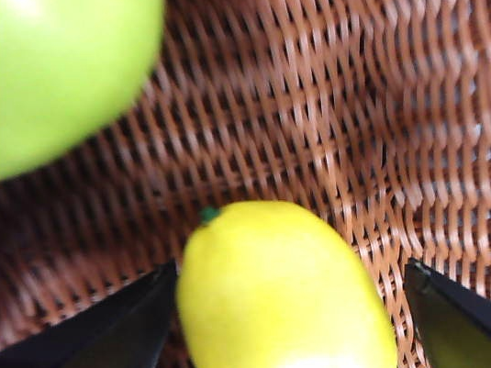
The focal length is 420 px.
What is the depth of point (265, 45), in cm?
14.3
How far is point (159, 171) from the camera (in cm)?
14.0
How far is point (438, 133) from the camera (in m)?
0.145
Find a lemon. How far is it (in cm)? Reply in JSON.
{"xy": [285, 318], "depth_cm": 10.5}
